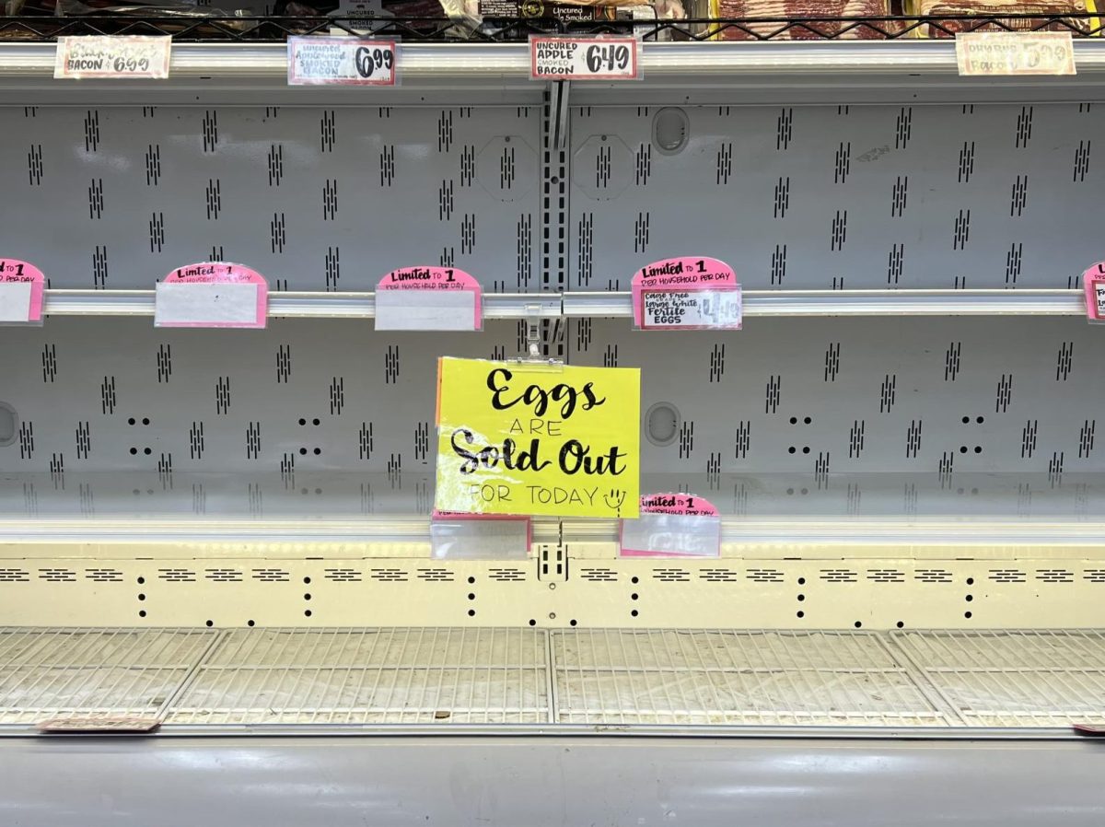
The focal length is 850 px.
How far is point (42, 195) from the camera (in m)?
1.434
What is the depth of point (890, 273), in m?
1.457
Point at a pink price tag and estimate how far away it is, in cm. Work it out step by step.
Position in the image: (212, 297)
Edges: (155, 298), (267, 296)
Size in pixels = sqrt((267 - 155)^2 + (298 - 296)^2) = 112 px
Actual size: about 15.1 cm
Distance = focal length * actual size / size in pixels = 850 * 15.1 / 112 = 114.6 cm
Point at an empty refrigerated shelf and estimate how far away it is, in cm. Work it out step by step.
Position in the image: (369, 678)
Edges: (190, 684), (545, 674)
Size in pixels = sqrt((545 - 190)^2 + (684 - 674)^2) = 355 px
Actual size: about 48.2 cm
Distance = focal length * actual size / size in pixels = 850 * 48.2 / 355 = 115.4 cm
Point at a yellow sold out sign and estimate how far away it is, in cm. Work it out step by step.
Position in the image: (538, 439)
Edges: (438, 430), (640, 448)
Size in pixels = sqrt((640 - 438)^2 + (448 - 430)^2) = 203 px
Actual size: about 27.6 cm
Distance = focal length * actual size / size in pixels = 850 * 27.6 / 203 = 115.6 cm
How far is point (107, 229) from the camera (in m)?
1.443
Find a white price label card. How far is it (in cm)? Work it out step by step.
Position in the image: (1016, 53)
Edges: (956, 52), (1073, 54)
Size in pixels = sqrt((1073 - 956)^2 + (54 - 52)^2) = 117 px
Actual size: about 14.6 cm
Distance = focal length * actual size / size in pixels = 850 * 14.6 / 117 = 106.1 cm
